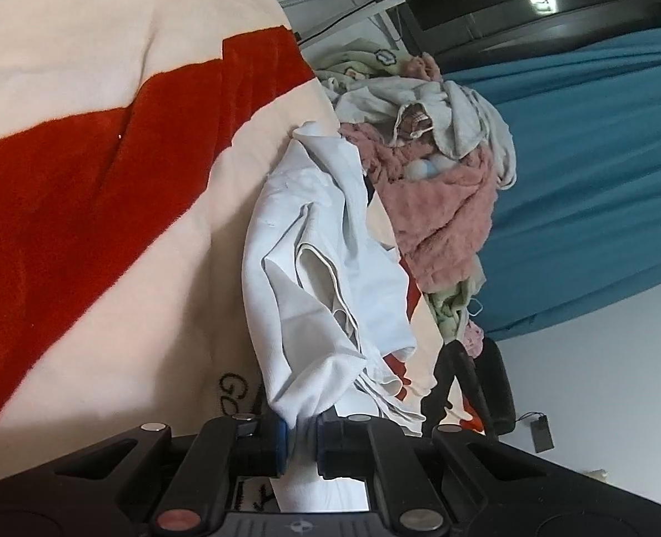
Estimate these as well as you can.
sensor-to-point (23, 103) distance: 132 millimeters.
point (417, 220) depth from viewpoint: 1171 millimeters.
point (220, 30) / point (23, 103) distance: 256 millimeters.
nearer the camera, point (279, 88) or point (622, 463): Point (279, 88).
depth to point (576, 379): 1770 millimeters.
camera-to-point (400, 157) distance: 1230 millimeters.
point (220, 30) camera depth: 335 millimeters.
